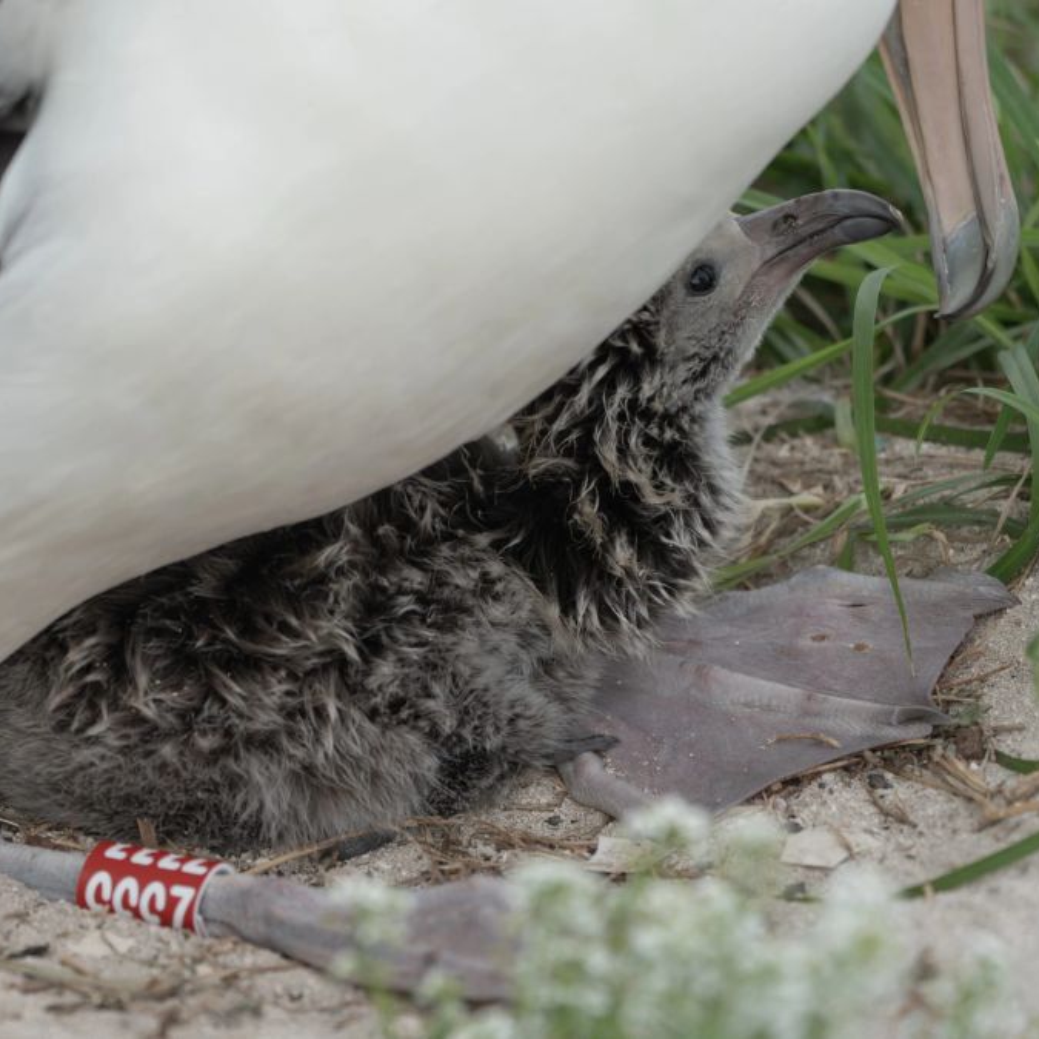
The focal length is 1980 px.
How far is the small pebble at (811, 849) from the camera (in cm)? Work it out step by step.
Edge pixels: (784, 845), (849, 851)
Actual span ≈ 10.7 cm
Span in pixels = sqrt((849 - 784)^2 + (851 - 845)^2) = 65 px
Distance from the camera = focal length * actual span / span in pixels = 1980 * 10.7 / 65 = 325.9 cm
